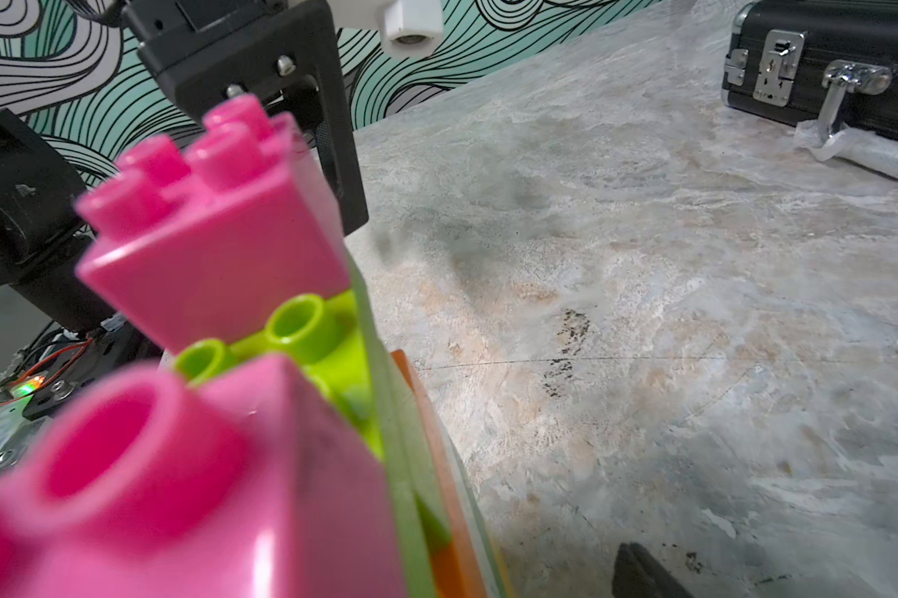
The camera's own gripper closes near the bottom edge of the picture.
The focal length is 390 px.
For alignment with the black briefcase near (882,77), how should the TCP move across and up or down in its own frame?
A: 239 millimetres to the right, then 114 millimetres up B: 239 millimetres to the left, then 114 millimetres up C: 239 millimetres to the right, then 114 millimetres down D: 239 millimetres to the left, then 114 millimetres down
A
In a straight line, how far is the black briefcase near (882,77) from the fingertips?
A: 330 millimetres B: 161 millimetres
A
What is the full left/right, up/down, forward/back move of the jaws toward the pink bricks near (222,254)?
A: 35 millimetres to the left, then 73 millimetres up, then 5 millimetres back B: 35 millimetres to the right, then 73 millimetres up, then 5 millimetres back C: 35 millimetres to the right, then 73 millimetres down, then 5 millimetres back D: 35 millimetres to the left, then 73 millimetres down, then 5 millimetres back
A
